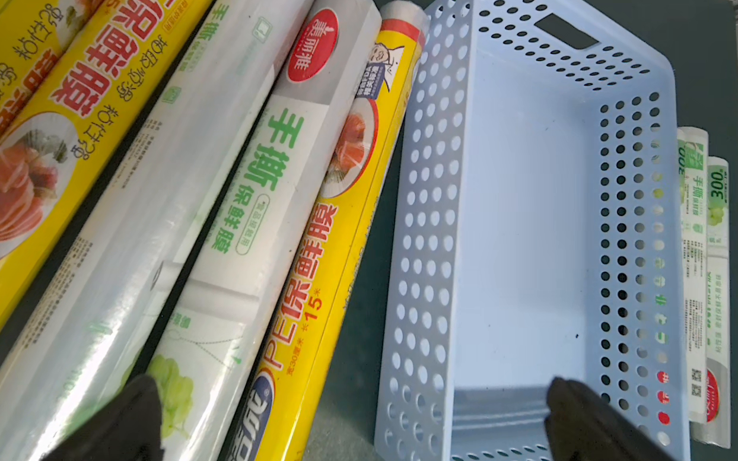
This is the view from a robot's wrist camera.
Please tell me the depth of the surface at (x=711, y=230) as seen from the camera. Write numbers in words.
four hundred seventy-five millimetres
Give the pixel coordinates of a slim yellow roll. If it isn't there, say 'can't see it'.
(x=325, y=276)
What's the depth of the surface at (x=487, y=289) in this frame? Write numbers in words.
three hundred fifty-two millimetres
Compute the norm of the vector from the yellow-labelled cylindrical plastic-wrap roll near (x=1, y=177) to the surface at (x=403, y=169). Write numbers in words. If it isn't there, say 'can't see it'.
two hundred thirty-three millimetres
